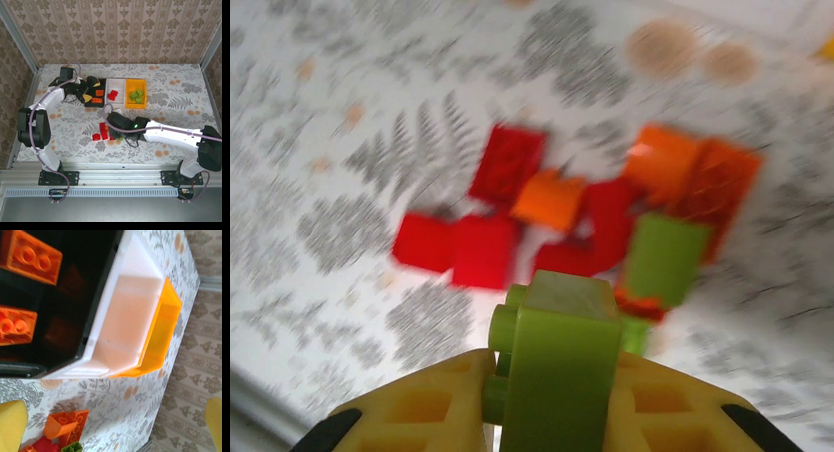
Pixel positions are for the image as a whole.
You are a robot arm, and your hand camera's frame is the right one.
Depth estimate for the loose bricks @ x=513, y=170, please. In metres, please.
0.21
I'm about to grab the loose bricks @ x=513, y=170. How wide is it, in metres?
0.03
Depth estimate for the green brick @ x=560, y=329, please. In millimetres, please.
67
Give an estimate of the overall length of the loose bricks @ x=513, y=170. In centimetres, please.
5
